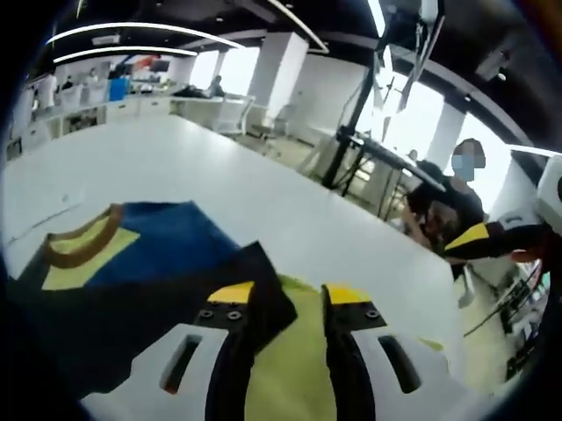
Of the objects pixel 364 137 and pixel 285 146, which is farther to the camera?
pixel 285 146

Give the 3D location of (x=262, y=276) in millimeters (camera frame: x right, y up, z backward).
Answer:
(-23, -64, -161)

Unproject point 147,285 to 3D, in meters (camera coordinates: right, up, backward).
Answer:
(-0.120, -0.068, -0.114)

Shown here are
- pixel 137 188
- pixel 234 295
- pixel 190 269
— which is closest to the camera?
pixel 234 295

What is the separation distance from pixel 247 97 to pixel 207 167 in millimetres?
2082

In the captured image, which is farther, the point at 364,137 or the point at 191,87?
the point at 191,87

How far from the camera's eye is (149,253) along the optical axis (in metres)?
0.14

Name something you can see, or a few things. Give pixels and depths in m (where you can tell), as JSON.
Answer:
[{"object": "garment", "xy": [167, 263], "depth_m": 0.141}, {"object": "person", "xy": [452, 206]}, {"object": "yellow-green template", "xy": [291, 368]}]

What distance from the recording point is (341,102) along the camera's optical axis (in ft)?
12.25

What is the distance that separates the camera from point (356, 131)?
0.57 m

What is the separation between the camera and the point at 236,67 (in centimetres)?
404.7

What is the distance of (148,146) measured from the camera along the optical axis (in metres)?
0.35

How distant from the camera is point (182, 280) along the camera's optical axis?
134 millimetres

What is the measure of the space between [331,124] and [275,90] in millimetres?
1516

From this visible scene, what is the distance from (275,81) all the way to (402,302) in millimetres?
4229

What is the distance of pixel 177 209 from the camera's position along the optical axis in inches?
8.15

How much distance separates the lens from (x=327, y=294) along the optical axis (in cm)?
9.6

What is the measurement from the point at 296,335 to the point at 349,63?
16.212 ft
